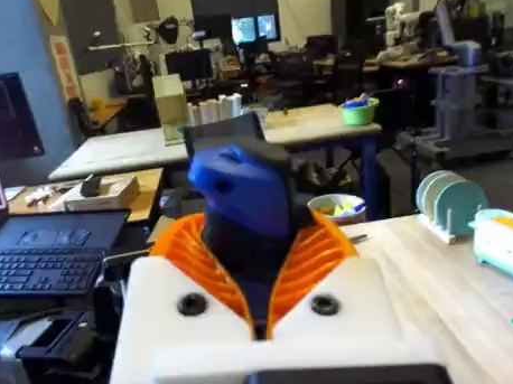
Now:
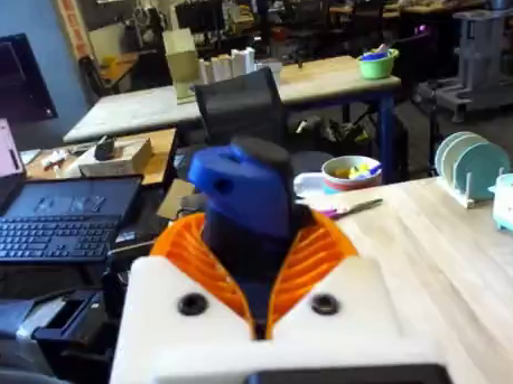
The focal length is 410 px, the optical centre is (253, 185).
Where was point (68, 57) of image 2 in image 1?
[58, 98]
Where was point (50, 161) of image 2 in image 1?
[34, 198]
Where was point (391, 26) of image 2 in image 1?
[371, 79]
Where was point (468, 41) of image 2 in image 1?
[444, 94]
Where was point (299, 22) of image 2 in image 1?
[284, 73]
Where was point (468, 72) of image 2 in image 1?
[445, 122]
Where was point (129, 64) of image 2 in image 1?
[117, 107]
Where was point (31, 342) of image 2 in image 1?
[15, 361]
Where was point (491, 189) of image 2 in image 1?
[470, 224]
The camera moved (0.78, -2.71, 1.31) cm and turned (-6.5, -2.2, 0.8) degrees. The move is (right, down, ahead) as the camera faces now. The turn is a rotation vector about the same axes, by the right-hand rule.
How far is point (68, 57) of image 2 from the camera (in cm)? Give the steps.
In image 1: (58, 98)
Lens distortion: small
With the camera's turn undone = (58, 98) rotated by (6.5, 2.2, -0.8) degrees = (70, 53)
Shift in y = 53 − 57 = -4 px, too small to triangulate
Depth ≈ 262.0 cm
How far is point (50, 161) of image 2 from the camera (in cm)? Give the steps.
In image 1: (34, 198)
Lens distortion: small
With the camera's turn undone = (34, 198) rotated by (6.5, 2.2, -0.8) degrees = (53, 155)
Shift in y = 155 − 161 = -6 px, too small to triangulate
Depth ≈ 162.6 cm
